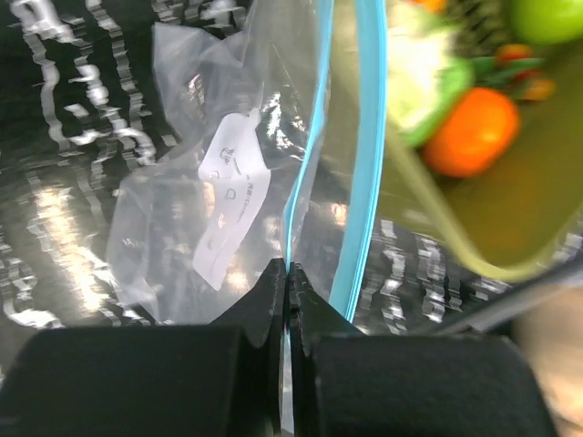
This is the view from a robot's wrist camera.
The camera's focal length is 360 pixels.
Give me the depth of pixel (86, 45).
26.0 centimetres
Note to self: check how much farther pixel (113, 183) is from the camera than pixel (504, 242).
4.1 centimetres
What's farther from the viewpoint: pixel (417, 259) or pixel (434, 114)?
pixel (417, 259)
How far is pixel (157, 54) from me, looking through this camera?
27.9 centimetres
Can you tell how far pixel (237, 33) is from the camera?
29.8 centimetres
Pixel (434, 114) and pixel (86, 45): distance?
27.1 centimetres
